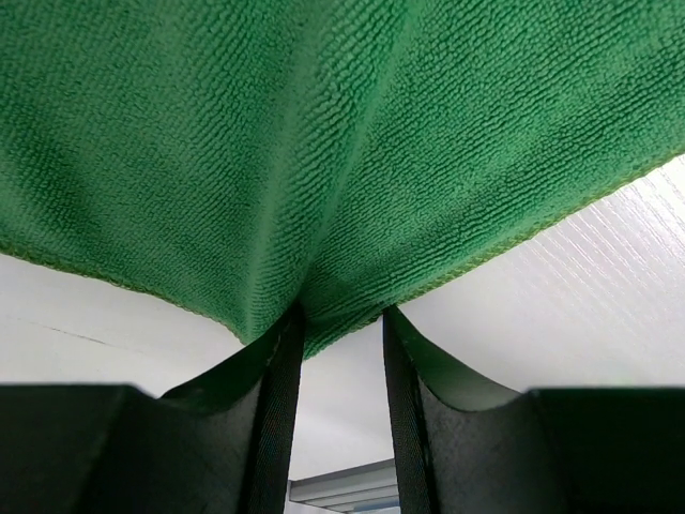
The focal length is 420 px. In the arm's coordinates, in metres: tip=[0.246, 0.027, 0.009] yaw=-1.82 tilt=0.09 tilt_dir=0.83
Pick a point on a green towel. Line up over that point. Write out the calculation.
Green towel: at (231, 160)
Spot straight below the gripper: (336, 304)
Error right in the picture ≈ -0.024 m
Error up in the picture ≈ 0.064 m
Picture right, in the arm's axes = (cos(yaw), sin(yaw)) = (cos(-1.82), sin(-1.82)) = (-0.247, -0.969)
Picture up, in the arm's axes = (-sin(yaw), cos(yaw)) = (0.969, -0.247)
Move = error right × picture right + error up × picture up = -0.024 × (-0.247, -0.969) + 0.064 × (0.969, -0.247) = (0.068, 0.007) m
Goal = tip + move = (0.246, 0.027) + (0.068, 0.007) = (0.314, 0.034) m
Length of the move = √(0.068² + 0.007²) = 0.068 m
Lined up before the move (within 0.02 m)? 0.068 ≥ 0.02, so no
